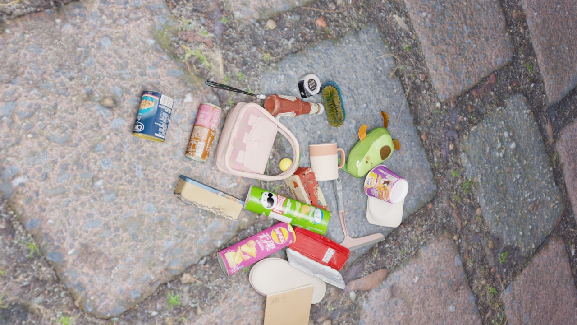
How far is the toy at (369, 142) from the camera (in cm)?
132.4
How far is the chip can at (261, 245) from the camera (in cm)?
112.6
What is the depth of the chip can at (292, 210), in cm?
112.8
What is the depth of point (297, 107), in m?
1.158
